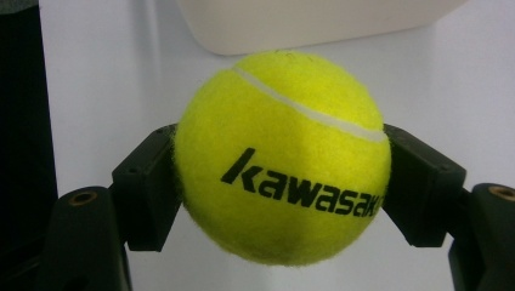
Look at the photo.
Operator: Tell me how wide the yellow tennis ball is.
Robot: The span of the yellow tennis ball from edge to edge is 65 millimetres.
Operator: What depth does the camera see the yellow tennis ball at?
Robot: As far as I can tell, the yellow tennis ball is 65 millimetres from the camera.
